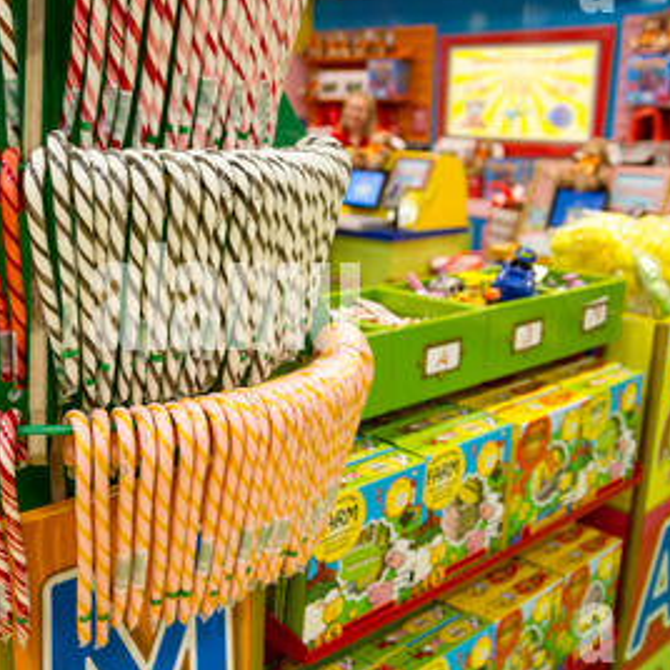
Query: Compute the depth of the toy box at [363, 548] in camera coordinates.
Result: 1446 millimetres.
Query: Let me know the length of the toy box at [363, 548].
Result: Estimated 247 millimetres.
